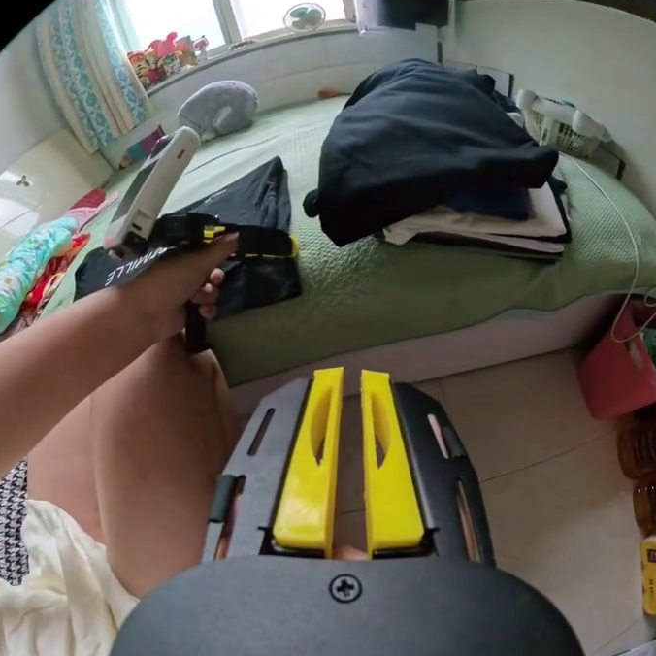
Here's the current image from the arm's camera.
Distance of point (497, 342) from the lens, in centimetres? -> 59 centimetres
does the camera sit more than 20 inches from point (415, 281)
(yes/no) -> no
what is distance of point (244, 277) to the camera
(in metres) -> 0.39 metres
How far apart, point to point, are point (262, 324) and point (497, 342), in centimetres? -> 55 centimetres
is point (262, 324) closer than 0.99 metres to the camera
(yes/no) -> yes
